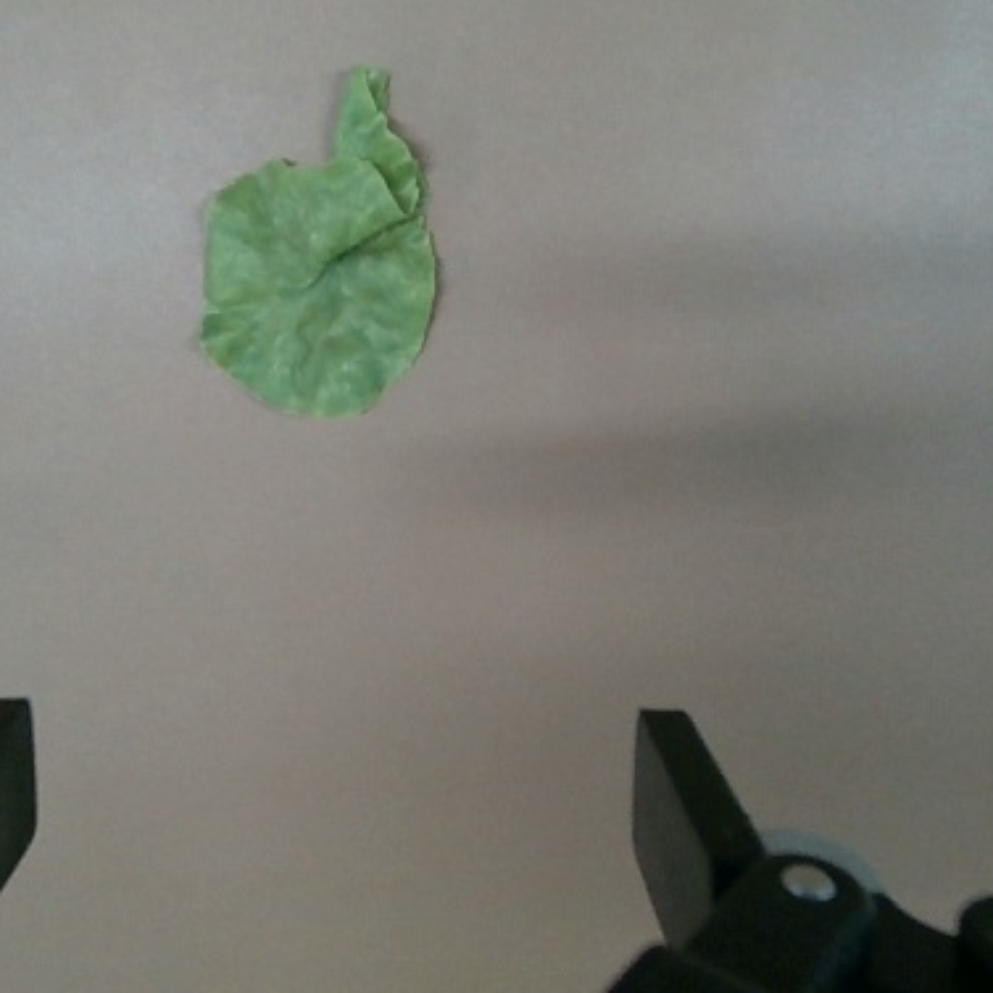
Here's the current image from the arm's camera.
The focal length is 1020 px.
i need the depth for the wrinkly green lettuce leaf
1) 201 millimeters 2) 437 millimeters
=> 2
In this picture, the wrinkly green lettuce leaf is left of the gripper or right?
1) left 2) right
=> 1
